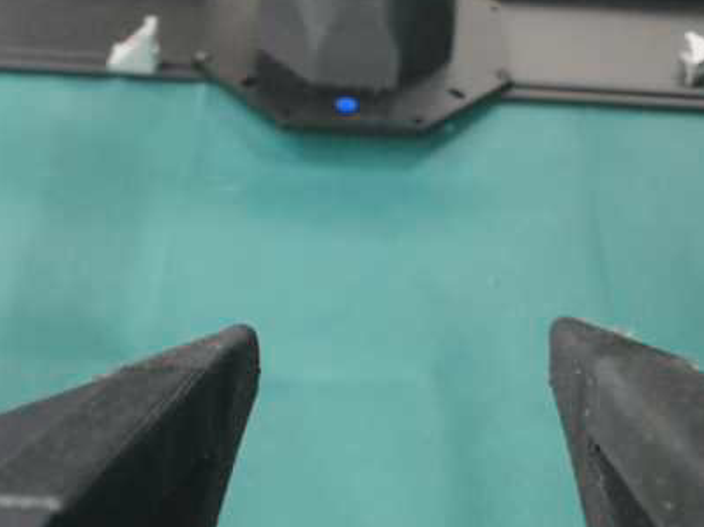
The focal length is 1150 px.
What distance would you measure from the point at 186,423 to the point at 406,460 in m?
0.389

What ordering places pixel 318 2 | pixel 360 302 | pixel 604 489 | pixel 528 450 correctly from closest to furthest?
pixel 604 489, pixel 528 450, pixel 360 302, pixel 318 2

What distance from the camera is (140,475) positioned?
11.6cm

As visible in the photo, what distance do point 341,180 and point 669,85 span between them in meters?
0.228

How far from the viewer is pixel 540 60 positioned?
0.728 meters

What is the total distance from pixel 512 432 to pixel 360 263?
0.421ft

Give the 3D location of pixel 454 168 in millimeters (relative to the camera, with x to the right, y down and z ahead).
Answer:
(59, -55, 660)

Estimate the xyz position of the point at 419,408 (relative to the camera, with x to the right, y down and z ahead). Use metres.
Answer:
(0.031, 0.067, 0.532)

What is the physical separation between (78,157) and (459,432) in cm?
27.1

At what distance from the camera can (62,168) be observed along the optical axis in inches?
25.15

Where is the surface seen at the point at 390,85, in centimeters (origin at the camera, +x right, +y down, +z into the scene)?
(2.3, -10.4, 67.7)

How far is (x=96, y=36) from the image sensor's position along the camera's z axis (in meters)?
0.731

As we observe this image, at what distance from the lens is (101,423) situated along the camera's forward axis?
0.110 metres

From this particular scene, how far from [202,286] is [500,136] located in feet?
0.692

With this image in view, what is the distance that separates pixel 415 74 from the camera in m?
0.681

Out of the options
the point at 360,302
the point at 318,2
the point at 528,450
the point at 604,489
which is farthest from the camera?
the point at 318,2

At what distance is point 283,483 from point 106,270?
157 mm

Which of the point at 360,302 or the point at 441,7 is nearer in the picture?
the point at 360,302

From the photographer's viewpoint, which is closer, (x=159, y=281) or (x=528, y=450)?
(x=528, y=450)

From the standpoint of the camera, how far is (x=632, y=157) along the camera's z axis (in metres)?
0.677

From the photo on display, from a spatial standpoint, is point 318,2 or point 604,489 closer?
point 604,489

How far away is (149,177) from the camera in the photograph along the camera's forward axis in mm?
637

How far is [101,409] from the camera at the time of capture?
0.114m
